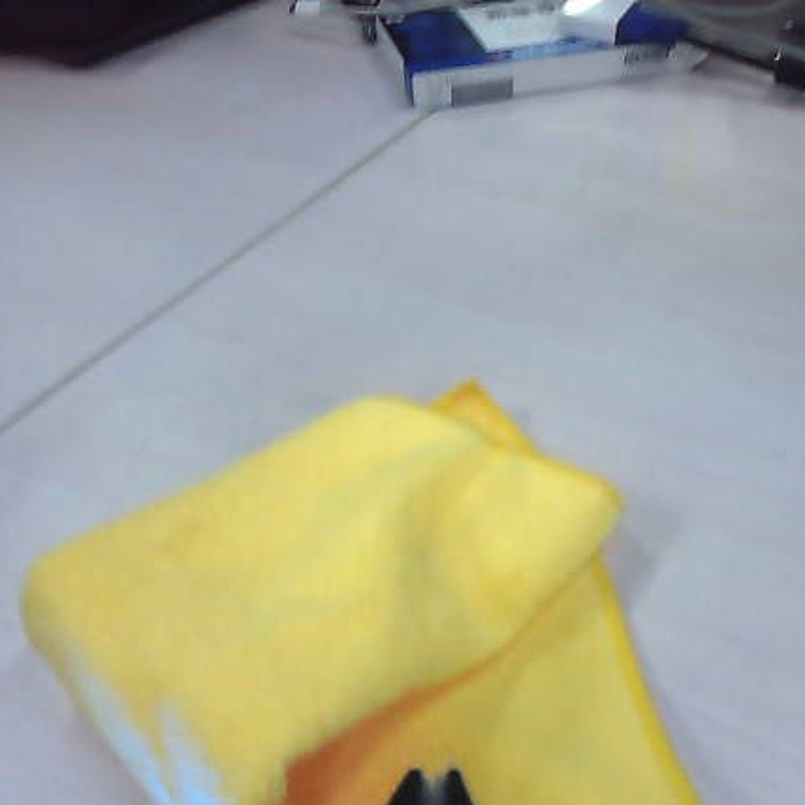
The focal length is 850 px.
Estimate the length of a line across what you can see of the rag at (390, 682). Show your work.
Physical size ~ 14.3 cm
Edge pixels: (121, 757), (623, 619)
Apparent size = sqrt((623 - 121)**2 + (757 - 619)**2) = 521 px
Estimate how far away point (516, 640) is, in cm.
25.3
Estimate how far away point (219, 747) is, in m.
0.183
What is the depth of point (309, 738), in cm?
18.2
